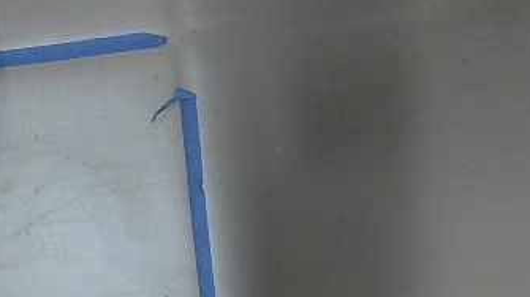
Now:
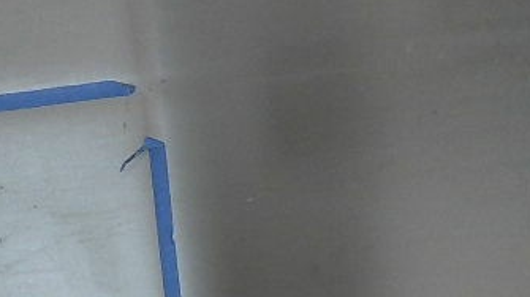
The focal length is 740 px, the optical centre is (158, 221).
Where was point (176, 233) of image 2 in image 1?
[206, 183]
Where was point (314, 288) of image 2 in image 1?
[341, 237]
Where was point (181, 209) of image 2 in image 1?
[211, 159]
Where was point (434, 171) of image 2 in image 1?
[462, 121]
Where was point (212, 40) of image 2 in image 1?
out of view
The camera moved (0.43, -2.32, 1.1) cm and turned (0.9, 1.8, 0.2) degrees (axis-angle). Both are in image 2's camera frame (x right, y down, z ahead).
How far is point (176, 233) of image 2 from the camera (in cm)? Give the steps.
Match in image 1: (206, 183)
Lens distortion: small
Without the rotation = (206, 183) rotated by (-0.9, -1.8, -0.2) degrees = (183, 195)
Shift in y = 195 - 233 = -38 px
Pixels from centre = 195 - 221 = -26 px
Depth = (focal length × move down - pixels from centre × move ahead) / shift = (740 × (-2.32) - (-26) × 1.1) / (-38) = (-1716.8 - (-28.6)) / (-38) = -1688.2 / (-38) = 44.4 cm
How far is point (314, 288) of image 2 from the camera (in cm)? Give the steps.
Match in image 1: (341, 237)
Lens distortion: small
Without the rotation = (341, 237) rotated by (-0.9, -1.8, -0.2) degrees = (317, 248)
Shift in y = 248 - 288 = -40 px
Pixels from centre = 248 - 221 = 27 px
Depth = (focal length × move down - pixels from centre × move ahead) / shift = (740 × (-2.32) - 27 × 1.1) / (-40) = (-1716.8 - 29.7) / (-40) = -1746.5 / (-40) = 43.7 cm
